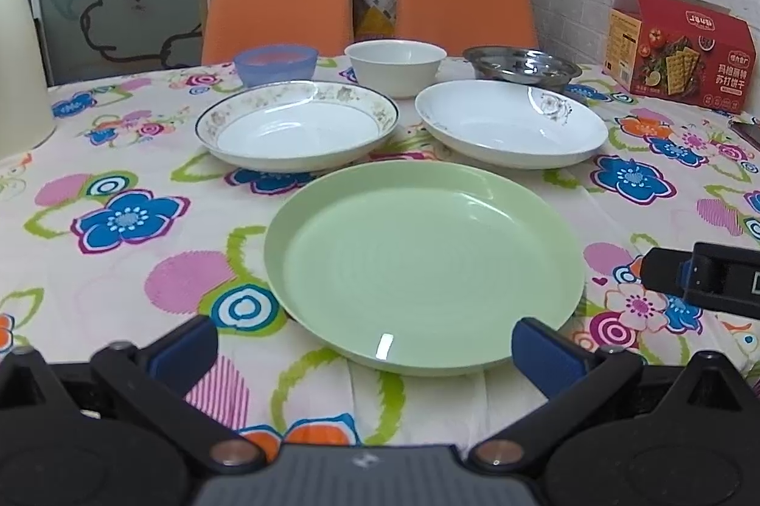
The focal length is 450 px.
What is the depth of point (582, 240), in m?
0.283
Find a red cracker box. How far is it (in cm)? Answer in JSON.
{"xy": [671, 45], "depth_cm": 51.8}
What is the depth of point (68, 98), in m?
0.542
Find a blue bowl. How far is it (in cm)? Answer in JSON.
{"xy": [249, 65], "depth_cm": 47.2}
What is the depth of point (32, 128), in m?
0.400
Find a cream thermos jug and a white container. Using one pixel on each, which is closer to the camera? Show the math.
Cream thermos jug: pixel (8, 112), depth ≈ 36.6 cm
White container: pixel (397, 68), depth ≈ 45.8 cm
Comparison: 36.6 < 45.8
Closer to the camera: cream thermos jug
